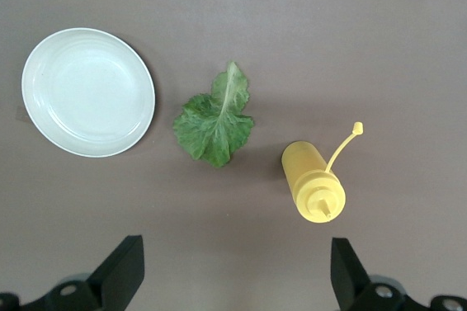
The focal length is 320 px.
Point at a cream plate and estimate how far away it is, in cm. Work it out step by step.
Pixel: (88, 91)
Opposite edges: (39, 43), (137, 141)
Size in pixels = √((137 − 39)² + (141 − 43)²) = 139 px
True size ≈ 20.1 cm
Depth = focal length × true size / size in pixels = 320 × 20.1 / 139 = 46.3 cm
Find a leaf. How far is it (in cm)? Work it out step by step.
Pixel: (211, 128)
Opposite edges: (186, 151), (248, 93)
Size in pixels = √((248 − 186)² + (151 − 93)²) = 85 px
True size ≈ 14.0 cm
Depth = focal length × true size / size in pixels = 320 × 14.0 / 85 = 52.7 cm
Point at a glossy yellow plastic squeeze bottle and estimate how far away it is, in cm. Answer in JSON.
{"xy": [318, 191], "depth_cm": 38.2}
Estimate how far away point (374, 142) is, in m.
0.552
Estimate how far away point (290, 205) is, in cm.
57.3
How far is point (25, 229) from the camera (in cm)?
55.9
